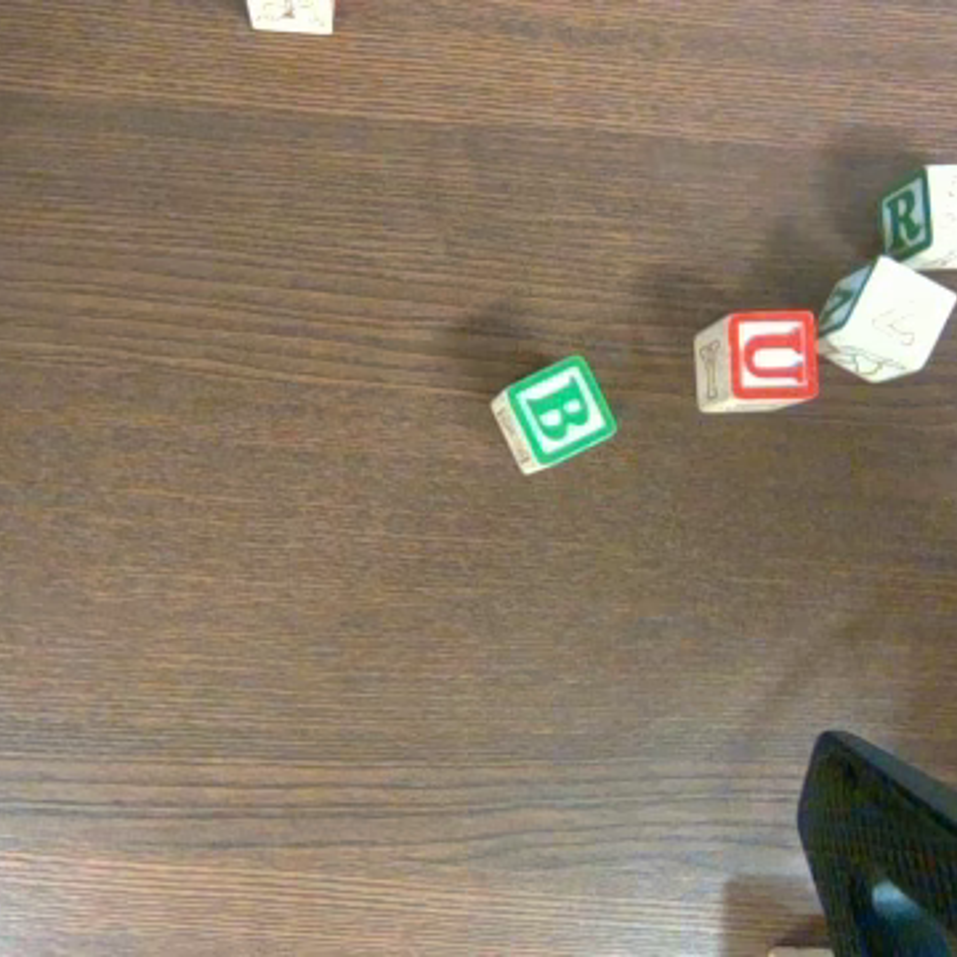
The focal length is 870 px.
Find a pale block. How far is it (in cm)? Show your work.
Location: (947, 211)
Edges: (950, 166), (950, 267)
Size in the image = 267 − 166 = 101 px
Actual size ≈ 3.5 cm
Depth = focal length × actual size ÷ size in the image = 870 × 3.5 ÷ 101 = 30.1 cm
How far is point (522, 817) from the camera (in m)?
0.31
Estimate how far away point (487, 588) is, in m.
0.32
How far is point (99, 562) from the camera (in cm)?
31.6
